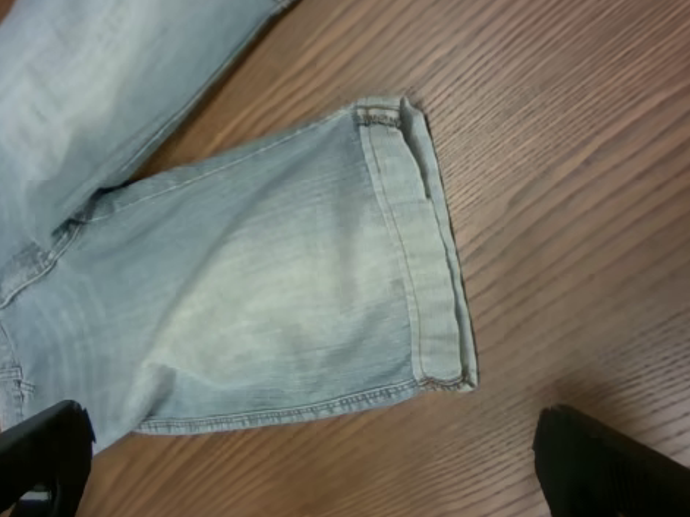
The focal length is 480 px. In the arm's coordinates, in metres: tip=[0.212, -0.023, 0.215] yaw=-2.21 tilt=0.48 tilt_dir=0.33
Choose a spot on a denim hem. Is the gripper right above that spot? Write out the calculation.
Denim hem: at (383, 396)
Where the gripper would land: (457, 255)
Error right in the image ≈ -0.043 m
Error up in the image ≈ -0.100 m
Image right, in the arm's axes = (cos(yaw), sin(yaw)) = (cos(-2.21), sin(-2.21)) = (-0.597, -0.803)
Image up, in the arm's axes = (-sin(yaw), cos(yaw)) = (0.803, -0.597)
Move = error right · image right + error up · image up = -0.043 · (-0.597, -0.803) + (-0.100) · (0.803, -0.597) = (-0.055, 0.094) m
New position = tip + move = (0.212, -0.023) + (-0.055, 0.094) = (0.157, 0.071) m
Length of the move = √((-0.055)² + 0.094²) = 0.109 m
Lined up (within 0.02 m)? 0.109 ≥ 0.02, so no
